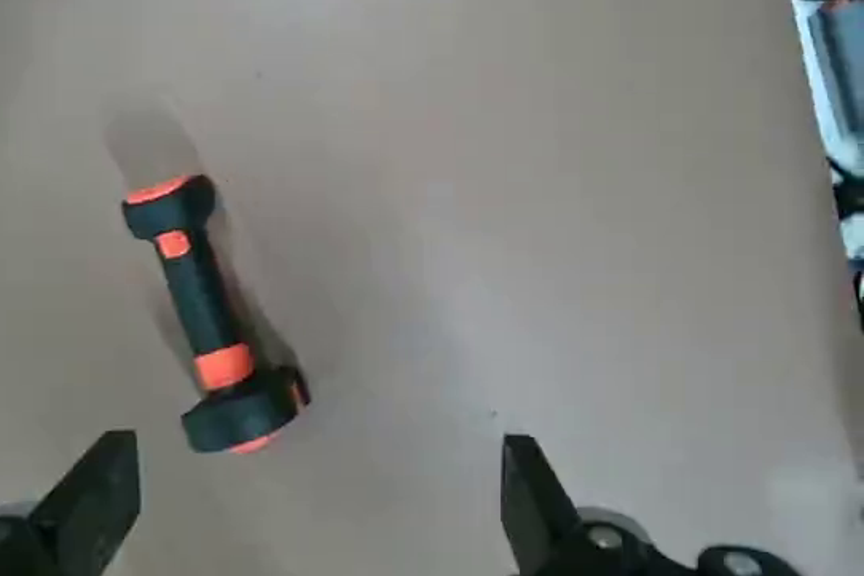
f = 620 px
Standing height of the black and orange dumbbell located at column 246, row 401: 8.6 cm
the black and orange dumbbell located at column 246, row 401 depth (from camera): 36.2 cm
